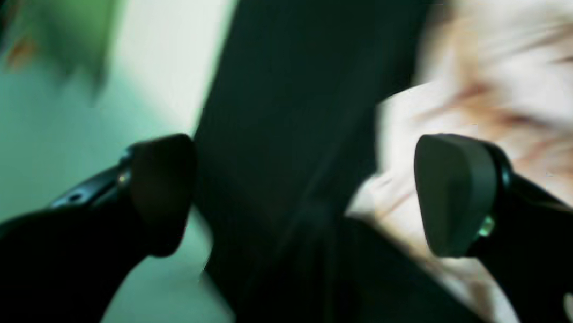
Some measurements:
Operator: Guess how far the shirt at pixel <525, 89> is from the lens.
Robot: 166 millimeters
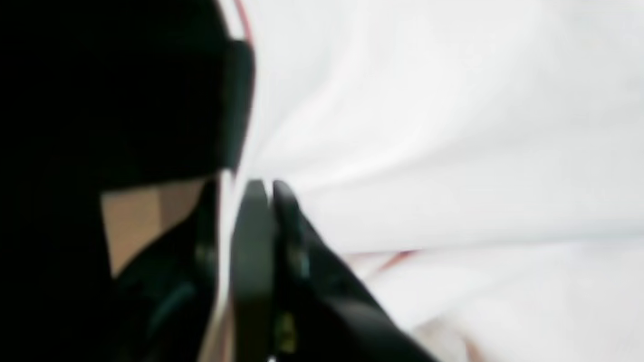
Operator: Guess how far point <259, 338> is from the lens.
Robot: 97 millimeters
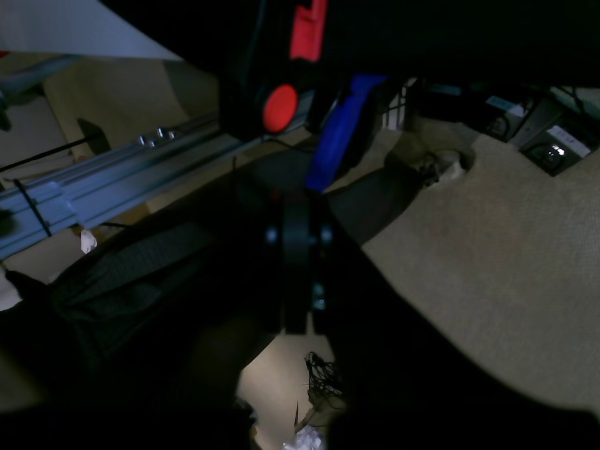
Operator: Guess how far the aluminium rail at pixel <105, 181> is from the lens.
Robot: 400 millimeters
